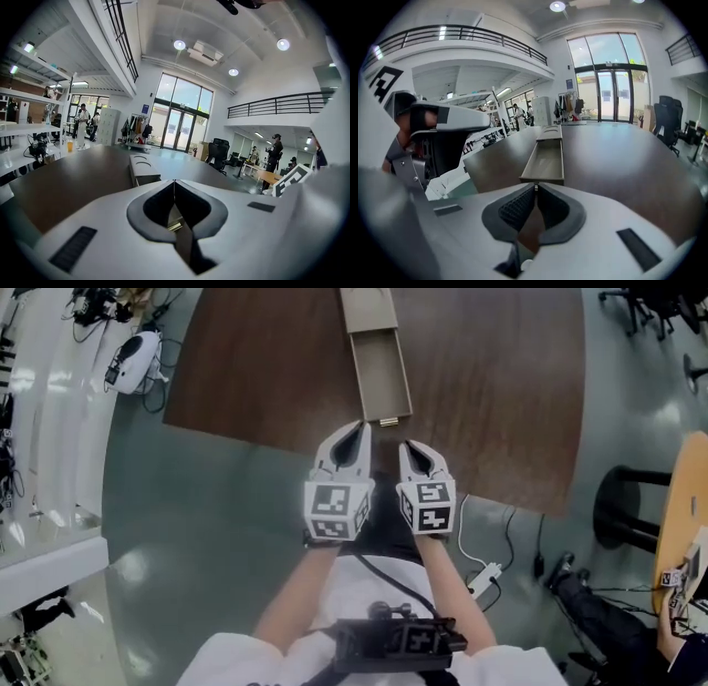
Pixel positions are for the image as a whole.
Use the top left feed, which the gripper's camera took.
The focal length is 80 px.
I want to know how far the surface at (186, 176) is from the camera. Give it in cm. 51.4 centimeters
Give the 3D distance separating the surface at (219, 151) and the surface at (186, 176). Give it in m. 1.854 meters
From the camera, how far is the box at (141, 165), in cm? 39.5 centimeters
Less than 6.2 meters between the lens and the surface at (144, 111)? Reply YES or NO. YES
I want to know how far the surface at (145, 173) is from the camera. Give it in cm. 33.9 centimeters
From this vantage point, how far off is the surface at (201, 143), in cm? 436.1 centimeters
